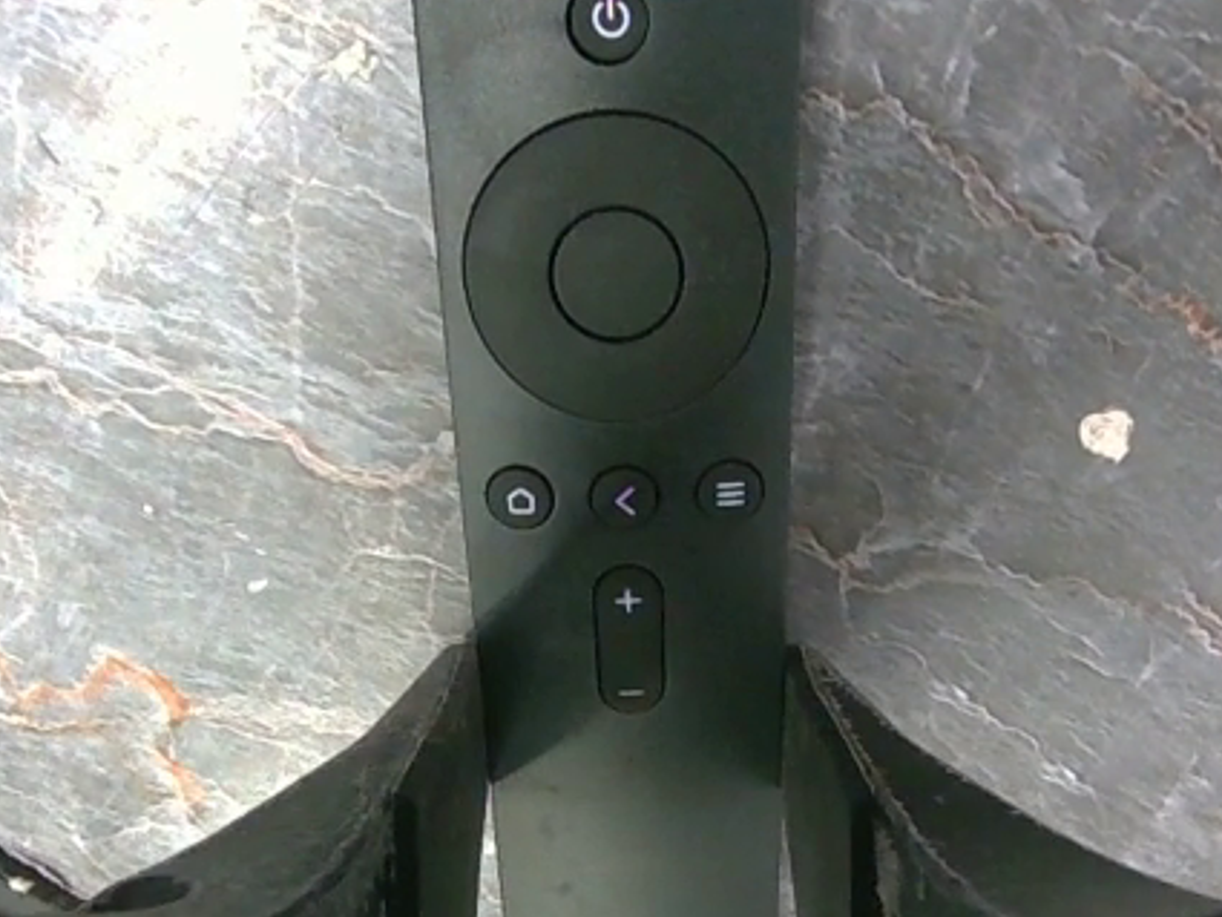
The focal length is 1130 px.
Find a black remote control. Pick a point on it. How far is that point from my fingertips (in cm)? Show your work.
Where the fingertips would meet: pixel (633, 671), depth: about 14.9 cm
Black remote control: pixel (608, 50), depth: about 11.0 cm
Forward = object depth - fingertip depth = 11.0 - 14.9 = -3.9 cm
Right of the fingertips: about -0.2 cm
Down from the fingertips: about -6.6 cm
Distance = sqrt(forward^2 + right^2 + down^2) = sqrt((-3.9)^2 + (-0.2)^2 + (-6.6)^2) = 7.7 cm
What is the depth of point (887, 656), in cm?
15.1
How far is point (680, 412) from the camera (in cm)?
12.5
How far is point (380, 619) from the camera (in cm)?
15.0
